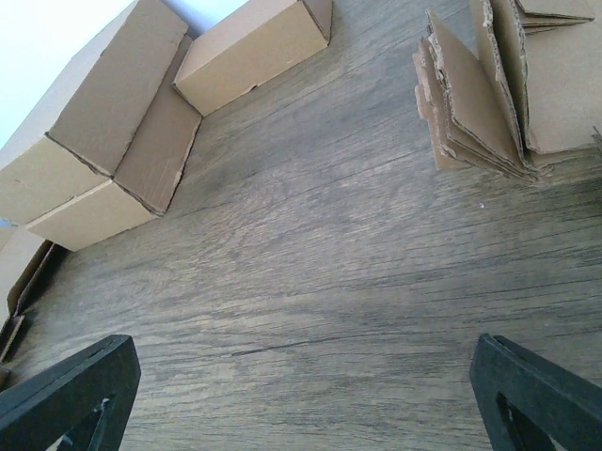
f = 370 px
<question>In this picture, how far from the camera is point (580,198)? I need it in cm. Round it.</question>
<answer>about 16 cm</answer>
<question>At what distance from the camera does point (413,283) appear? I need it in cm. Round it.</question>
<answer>about 18 cm</answer>
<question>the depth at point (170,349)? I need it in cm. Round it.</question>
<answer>about 27 cm</answer>
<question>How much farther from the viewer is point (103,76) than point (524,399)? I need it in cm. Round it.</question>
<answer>about 29 cm</answer>
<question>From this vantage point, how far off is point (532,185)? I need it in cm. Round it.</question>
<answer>about 16 cm</answer>
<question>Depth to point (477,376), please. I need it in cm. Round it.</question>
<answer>about 10 cm</answer>
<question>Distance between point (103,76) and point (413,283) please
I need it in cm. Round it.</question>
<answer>about 36 cm</answer>
